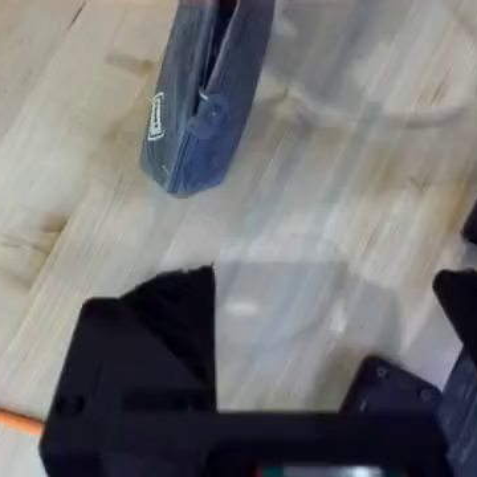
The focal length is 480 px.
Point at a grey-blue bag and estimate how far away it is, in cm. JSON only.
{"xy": [203, 97], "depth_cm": 34.7}
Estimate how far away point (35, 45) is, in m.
0.45
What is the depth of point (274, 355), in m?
0.42
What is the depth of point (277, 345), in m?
0.42
